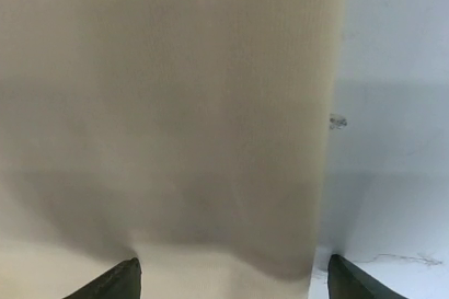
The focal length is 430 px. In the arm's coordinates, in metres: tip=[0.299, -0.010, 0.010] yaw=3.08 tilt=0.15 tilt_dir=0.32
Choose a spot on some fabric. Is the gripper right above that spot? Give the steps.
Fabric: pixel (95, 105)
Going straight down, the gripper lands at: (232, 264)
Gap right in the picture ≈ -0.031 m
Gap up in the picture ≈ 0.066 m
Picture right, in the arm's axes = (cos(yaw), sin(yaw)) = (cos(3.08), sin(3.08)) = (-0.998, 0.062)
Picture up, in the arm's axes = (-sin(yaw), cos(yaw)) = (-0.062, -0.998)
Move = gap right × picture right + gap up × picture up = -0.031 × (-0.998, 0.062) + 0.066 × (-0.062, -0.998) = (0.027, -0.068) m
New position = tip + move = (0.299, -0.010) + (0.027, -0.068) = (0.326, -0.078) m
Distance to move = √(0.027² + (-0.068)²) = 0.073 m
Lined up (within 0.02 m)? 0.073 ≥ 0.02, so no
